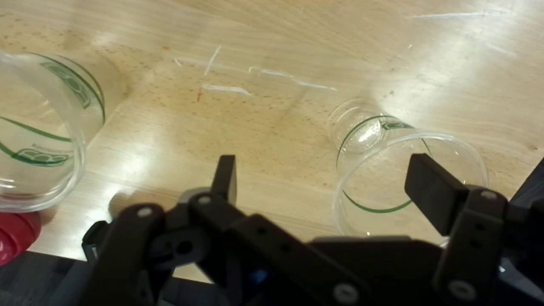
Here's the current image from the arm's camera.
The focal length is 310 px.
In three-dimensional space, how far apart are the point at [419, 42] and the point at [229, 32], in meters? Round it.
roughly 0.16 m
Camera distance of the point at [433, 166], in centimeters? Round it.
The camera is 14 cm from the point at [433, 166].
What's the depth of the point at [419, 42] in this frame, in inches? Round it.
I'd estimate 10 in.
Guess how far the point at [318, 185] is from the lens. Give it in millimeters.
I'd estimate 318 mm.
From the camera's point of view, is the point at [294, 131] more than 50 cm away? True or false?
False.
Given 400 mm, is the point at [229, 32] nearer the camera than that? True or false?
True.
